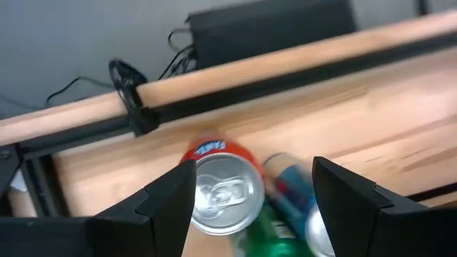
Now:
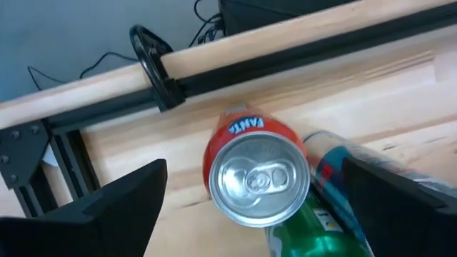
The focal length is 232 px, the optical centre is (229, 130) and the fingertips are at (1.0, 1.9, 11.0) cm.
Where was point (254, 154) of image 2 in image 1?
[216, 172]
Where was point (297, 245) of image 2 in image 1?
[258, 251]
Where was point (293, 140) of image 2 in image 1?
[250, 159]
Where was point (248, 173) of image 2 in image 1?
[212, 188]
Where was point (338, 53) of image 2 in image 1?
[291, 87]
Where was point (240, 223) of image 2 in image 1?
[207, 232]
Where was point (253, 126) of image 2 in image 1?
[216, 148]
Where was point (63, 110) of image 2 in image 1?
[37, 135]
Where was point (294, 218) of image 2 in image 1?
[255, 229]
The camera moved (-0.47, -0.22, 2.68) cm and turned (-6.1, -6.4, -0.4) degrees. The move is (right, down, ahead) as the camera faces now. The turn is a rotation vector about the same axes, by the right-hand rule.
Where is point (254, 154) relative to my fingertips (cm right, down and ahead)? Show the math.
Same point in image 1: (216, 172)
Lens distortion: small
Without the rotation = (216, 172) rotated by (6.1, 6.4, 0.4) degrees = (242, 147)
Shift in x = 242 - 254 = -12 px
Pixels from centre = 242 - 229 = 13 px
Depth = (focal length * move right - pixels from centre * move ahead) / shift = (232 * (-0.47) - 13 * 2.68) / (-12) = (-109.04 - 34.84) / (-12) = -143.88 / (-12) = 12.0 cm
Right of the camera = (x - centre x) * depth / focal length = (254 - 229) * 12.0 / 232 = 1.3 cm
Down from the camera = (y - centre y) * depth / focal length = (154 - 130) * 12.0 / 232 = 1.2 cm
Offset = (right, down, depth) - fingertips = (1.3, 1.2, 12.0) - (1.0, 1.9, 11.0) = (0.3, -0.7, 1.0) cm
If I closed now, would that point be between the fingertips? maybe
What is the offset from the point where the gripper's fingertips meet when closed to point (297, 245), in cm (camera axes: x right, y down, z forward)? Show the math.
Same point in image 1: (258, 251)
Lens distortion: small
Without the rotation = (258, 251) rotated by (6.1, 6.4, 0.4) degrees = (282, 223)
Shift in y = 223 - 245 = -22 px
Pixels from centre = 223 - 130 = 93 px
Depth = (focal length * move down - pixels from centre * move ahead) / shift = (232 * (-0.22) - 93 * 2.68) / (-22) = (-51.04 - 249.24) / (-22) = -300.28 / (-22) = 13.6 cm
Right of the camera = (x - centre x) * depth / focal length = (297 - 229) * 13.6 / 232 = 4.0 cm
Down from the camera = (y - centre y) * depth / focal length = (245 - 130) * 13.6 / 232 = 6.7 cm
Offset = (right, down, depth) - fingertips = (4.0, 6.7, 13.6) - (1.0, 1.9, 11.0) = (3.0, 4.8, 2.6) cm
If I closed now, would that point be between the fingertips? no
